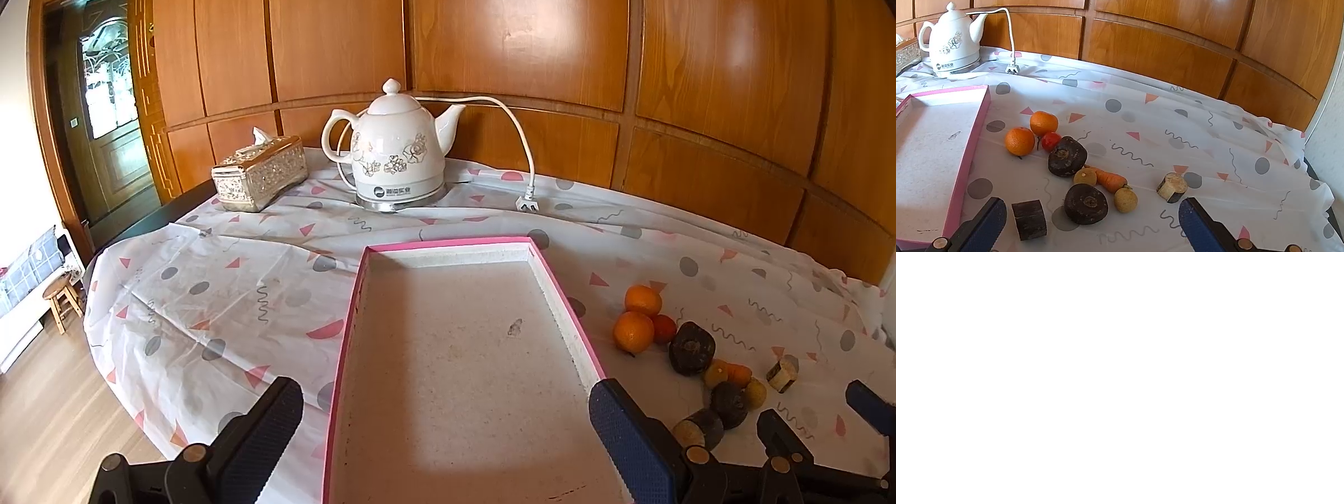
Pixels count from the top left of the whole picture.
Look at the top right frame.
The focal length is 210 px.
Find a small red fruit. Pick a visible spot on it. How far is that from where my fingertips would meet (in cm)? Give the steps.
Where the fingertips would meet: pixel (1093, 194), depth ≈ 12.9 cm
Small red fruit: pixel (1051, 141), depth ≈ 27.0 cm
Forward = object depth - fingertip depth = 27.0 - 12.9 = 14.1 cm
Right of the fingertips ≈ -5.4 cm
Down from the fingertips ≈ -3.0 cm
Straight-line distance = √(forward² + right² + down²) = √(14.1² + (-5.4)² + (-3.0)²) = 15.4 cm
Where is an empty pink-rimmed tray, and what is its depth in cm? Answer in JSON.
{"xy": [974, 137], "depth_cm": 24.6}
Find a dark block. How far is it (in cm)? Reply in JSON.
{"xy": [1029, 219], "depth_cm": 16.3}
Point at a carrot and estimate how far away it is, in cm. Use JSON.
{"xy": [1111, 180], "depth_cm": 23.8}
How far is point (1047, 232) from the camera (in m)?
0.19
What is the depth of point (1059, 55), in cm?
52.5
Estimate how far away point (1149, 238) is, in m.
0.20
